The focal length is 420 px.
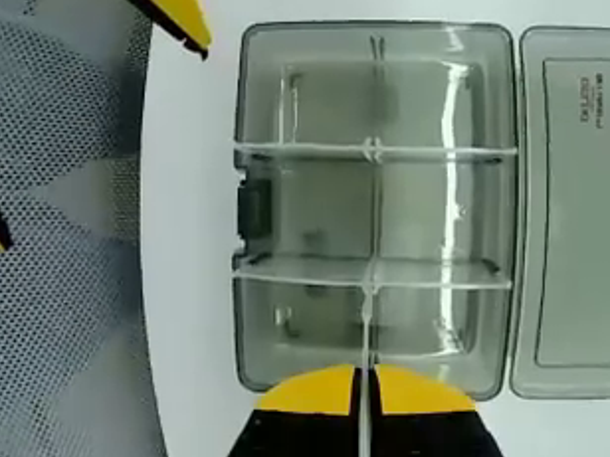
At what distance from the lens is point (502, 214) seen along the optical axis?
165 millimetres

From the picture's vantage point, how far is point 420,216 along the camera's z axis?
0.202 metres

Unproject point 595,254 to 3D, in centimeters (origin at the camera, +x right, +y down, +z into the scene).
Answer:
(12.3, 1.5, 14.8)

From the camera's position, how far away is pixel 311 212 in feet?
0.699

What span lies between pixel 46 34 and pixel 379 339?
25.6cm

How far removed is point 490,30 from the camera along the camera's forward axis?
0.478 ft

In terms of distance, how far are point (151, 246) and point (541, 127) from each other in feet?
0.705

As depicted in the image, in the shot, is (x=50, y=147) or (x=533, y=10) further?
(x=50, y=147)

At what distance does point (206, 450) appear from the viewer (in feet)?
0.798

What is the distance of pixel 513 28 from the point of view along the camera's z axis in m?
0.185

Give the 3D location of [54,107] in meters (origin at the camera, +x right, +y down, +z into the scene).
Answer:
(-0.153, -0.067, 0.211)

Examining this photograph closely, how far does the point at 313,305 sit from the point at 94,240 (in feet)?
0.475

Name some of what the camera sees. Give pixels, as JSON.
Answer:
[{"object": "clear plastic compartment box", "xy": [244, 218]}, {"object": "grey mesh chair", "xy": [20, 353]}, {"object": "thin clear divider", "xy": [367, 317]}]

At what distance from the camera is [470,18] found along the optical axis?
189 mm

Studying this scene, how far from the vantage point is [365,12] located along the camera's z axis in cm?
20.0

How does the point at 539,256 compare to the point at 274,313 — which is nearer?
the point at 539,256

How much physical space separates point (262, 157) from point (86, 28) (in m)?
0.148

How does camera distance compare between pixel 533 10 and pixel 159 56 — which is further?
pixel 159 56
